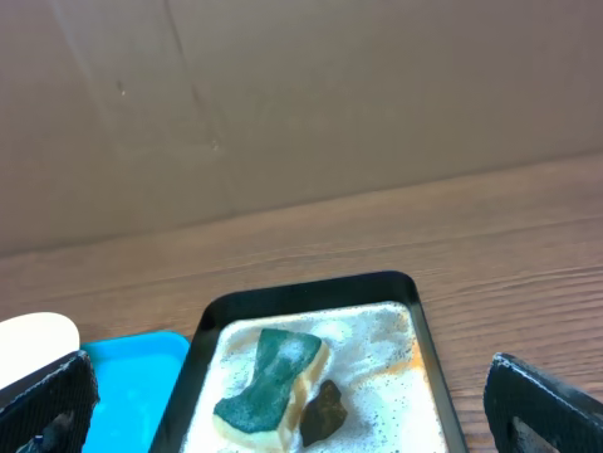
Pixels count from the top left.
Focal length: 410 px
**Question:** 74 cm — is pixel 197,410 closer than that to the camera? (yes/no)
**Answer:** Yes

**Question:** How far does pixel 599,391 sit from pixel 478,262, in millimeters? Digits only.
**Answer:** 163

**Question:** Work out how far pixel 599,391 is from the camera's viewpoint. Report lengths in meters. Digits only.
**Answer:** 0.264

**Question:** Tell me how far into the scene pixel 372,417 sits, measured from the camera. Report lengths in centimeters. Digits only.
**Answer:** 26.9

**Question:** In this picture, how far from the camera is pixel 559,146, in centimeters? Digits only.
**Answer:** 57.1

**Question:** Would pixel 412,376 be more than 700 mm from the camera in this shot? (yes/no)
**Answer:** No

